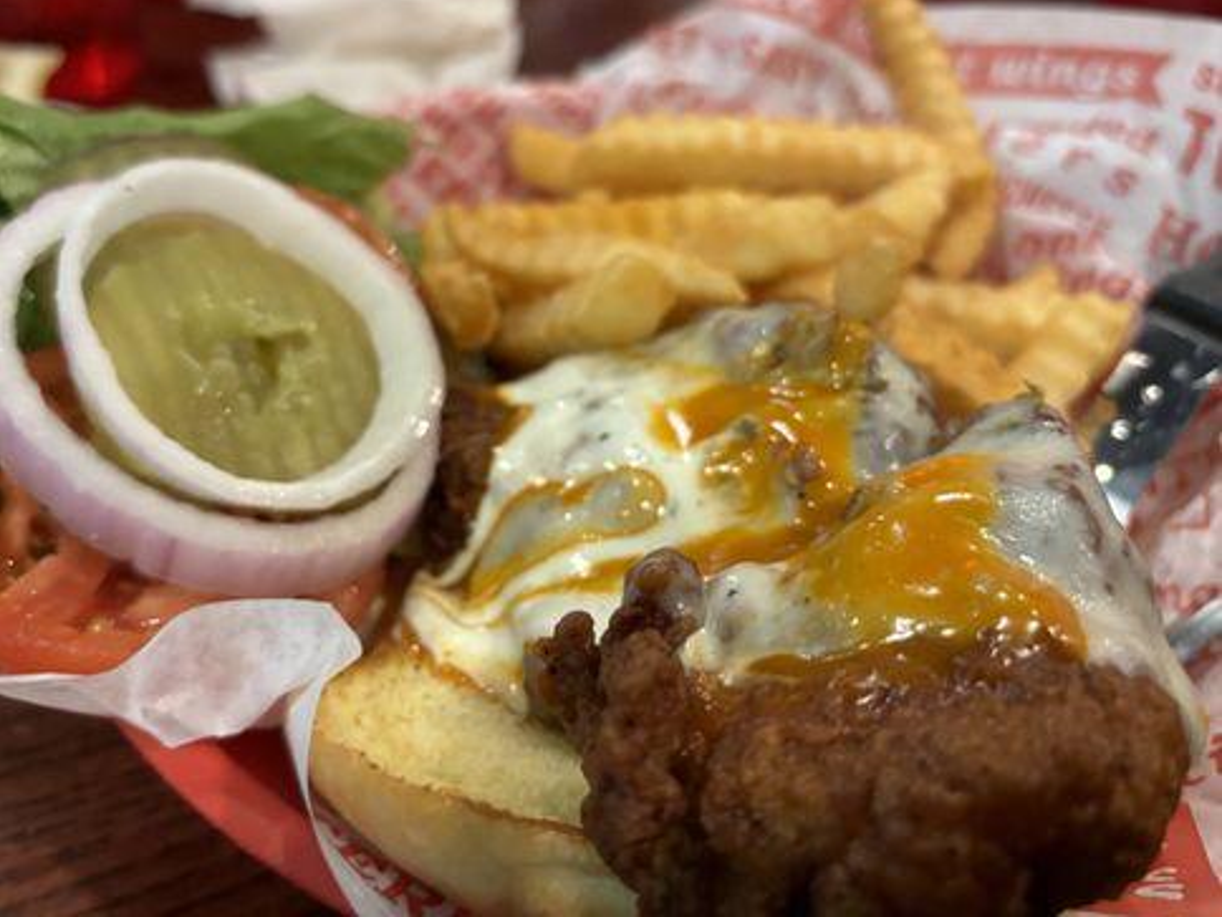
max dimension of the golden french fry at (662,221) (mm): 72
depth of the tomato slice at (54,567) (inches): 11.4
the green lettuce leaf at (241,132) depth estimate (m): 0.350
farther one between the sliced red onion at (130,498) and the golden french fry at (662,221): golden french fry
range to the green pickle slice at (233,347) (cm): 31.0
